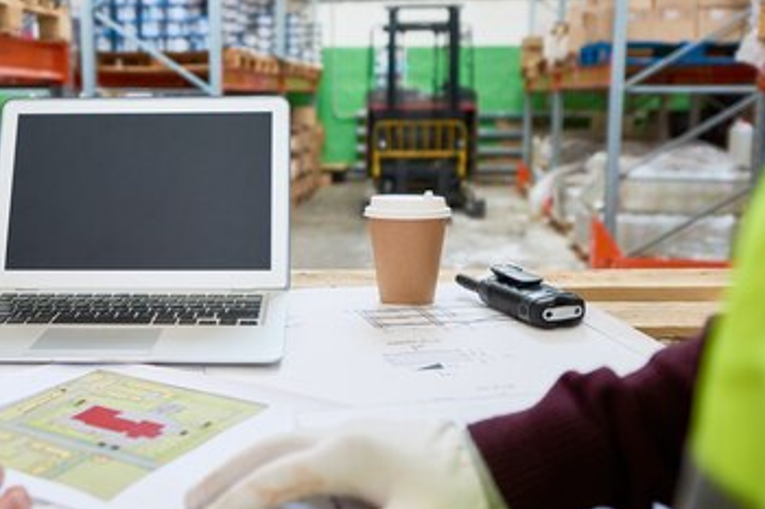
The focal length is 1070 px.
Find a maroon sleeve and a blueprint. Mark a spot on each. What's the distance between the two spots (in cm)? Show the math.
Maroon sleeve: pixel (595, 440), depth ≈ 62.2 cm
Blueprint: pixel (97, 429), depth ≈ 76.7 cm
Difference in the image plane ≈ 31.1 cm
Depth difference = 76.7 - 62.2 = 14.5 cm
Straight-line distance = √(difference in the image plane² + depth difference²) = √(31.1² + 14.5²) = 34.3 cm
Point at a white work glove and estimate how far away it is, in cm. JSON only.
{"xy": [366, 470], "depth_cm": 61.3}
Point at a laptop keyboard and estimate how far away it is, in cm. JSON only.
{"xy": [123, 309], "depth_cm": 102.4}
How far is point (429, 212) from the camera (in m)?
1.053
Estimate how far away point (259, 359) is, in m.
0.900
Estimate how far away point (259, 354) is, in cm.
90.7
